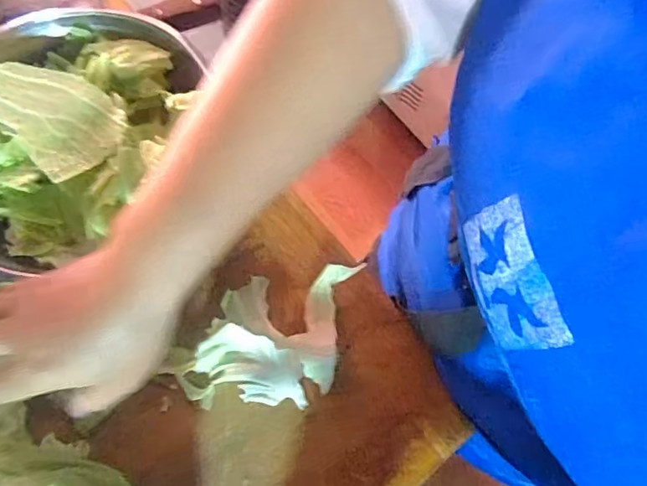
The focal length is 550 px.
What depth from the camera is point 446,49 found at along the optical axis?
1.001 feet

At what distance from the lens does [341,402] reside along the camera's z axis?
427 millimetres

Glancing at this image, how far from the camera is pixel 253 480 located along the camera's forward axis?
16.09 inches

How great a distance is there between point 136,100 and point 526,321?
1.239ft

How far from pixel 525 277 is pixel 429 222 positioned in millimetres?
198

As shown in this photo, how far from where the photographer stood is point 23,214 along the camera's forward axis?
0.417 m

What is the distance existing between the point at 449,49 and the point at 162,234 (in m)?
0.187

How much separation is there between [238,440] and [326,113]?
25.8 centimetres

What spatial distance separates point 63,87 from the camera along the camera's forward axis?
0.436 metres

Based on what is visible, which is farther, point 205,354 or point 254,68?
point 205,354

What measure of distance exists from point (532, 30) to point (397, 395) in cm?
30.0

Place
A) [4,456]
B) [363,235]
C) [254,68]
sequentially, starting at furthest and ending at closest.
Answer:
[363,235] > [4,456] > [254,68]

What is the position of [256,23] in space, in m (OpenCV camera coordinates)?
(-0.033, -0.109, 0.273)

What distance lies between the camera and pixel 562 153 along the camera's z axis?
0.638 ft

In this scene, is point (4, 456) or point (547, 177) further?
point (4, 456)

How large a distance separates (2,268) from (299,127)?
0.830 feet

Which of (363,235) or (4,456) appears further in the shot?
(363,235)

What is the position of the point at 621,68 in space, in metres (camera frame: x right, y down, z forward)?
(0.091, -0.053, 0.170)

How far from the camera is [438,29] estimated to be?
28.6cm

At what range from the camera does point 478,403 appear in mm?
391

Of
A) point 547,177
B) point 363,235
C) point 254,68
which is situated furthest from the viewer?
point 363,235

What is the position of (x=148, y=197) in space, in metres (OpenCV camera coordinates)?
(-0.095, -0.025, 0.298)

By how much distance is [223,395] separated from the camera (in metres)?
0.421
